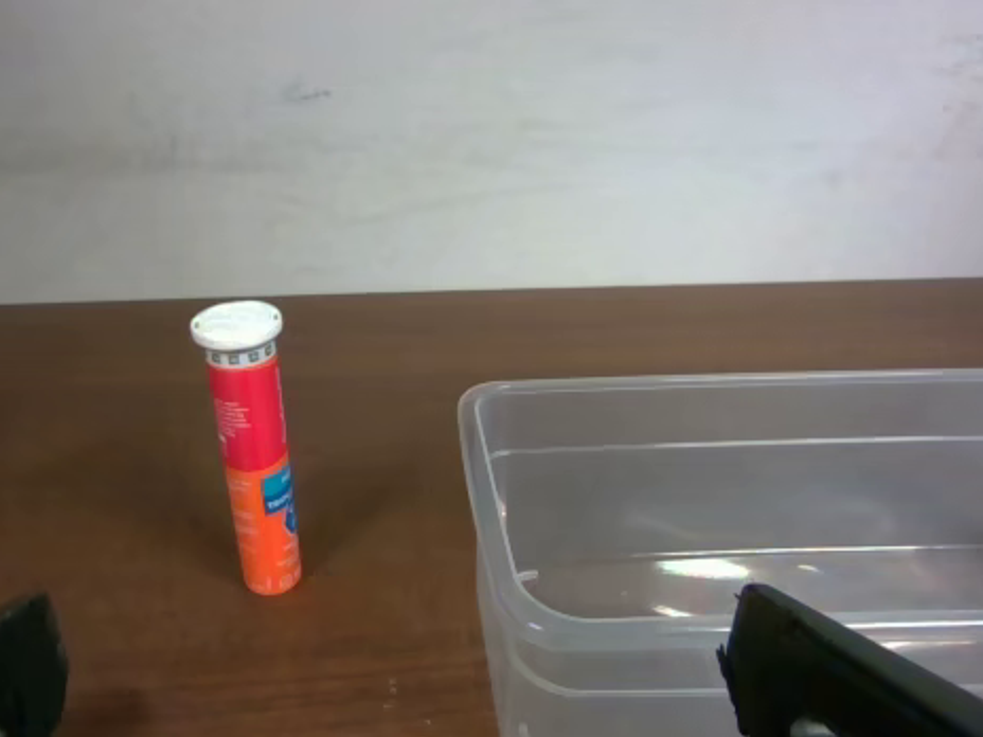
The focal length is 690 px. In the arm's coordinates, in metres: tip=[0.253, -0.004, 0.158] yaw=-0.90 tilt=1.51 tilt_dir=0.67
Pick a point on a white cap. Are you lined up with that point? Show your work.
White cap: pixel (234, 327)
Going straight down, the gripper lands: below the picture
Error right in the picture ≈ -0.065 m
Error up in the picture ≈ 0.173 m
Picture right, in the arm's axes = (cos(yaw), sin(yaw)) = (cos(-0.90), sin(-0.90)) = (0.622, -0.783)
Picture up, in the arm's axes = (-sin(yaw), cos(yaw)) = (0.783, 0.622)
Move = error right × picture right + error up × picture up = -0.065 × (0.622, -0.783) + 0.173 × (0.783, 0.622) = (0.095, 0.159) m
Target = tip + move = (0.253, -0.004) + (0.095, 0.159) = (0.348, 0.155) m
Length of the move = √(0.095² + 0.159²) = 0.185 m
Lined up (within 0.02 m)? 0.185 ≥ 0.02, so no
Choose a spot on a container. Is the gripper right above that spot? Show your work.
Container: pixel (869, 490)
Going straight down, the gripper lands: below the picture
Error right in the picture ≈ 0.226 m
Error up in the picture ≈ 0.198 m
Picture right, in the arm's axes = (cos(yaw), sin(yaw)) = (cos(-0.90), sin(-0.90)) = (0.622, -0.783)
Picture up, in the arm's axes = (-sin(yaw), cos(yaw)) = (0.783, 0.622)
Move = error right × picture right + error up × picture up = 0.226 × (0.622, -0.783) + 0.198 × (0.783, 0.622) = (0.296, -0.054) m
Target = tip + move = (0.253, -0.004) + (0.296, -0.054) = (0.549, -0.058) m
Length of the move = √(0.296² + (-0.054)²) = 0.301 m
Lined up (within 0.02 m)? 0.301 ≥ 0.02, so no
